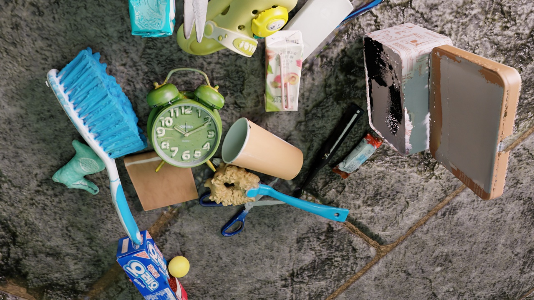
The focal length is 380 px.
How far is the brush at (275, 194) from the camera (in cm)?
65.9
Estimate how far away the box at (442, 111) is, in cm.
54.1
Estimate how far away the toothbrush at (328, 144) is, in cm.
69.5
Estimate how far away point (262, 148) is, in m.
0.600
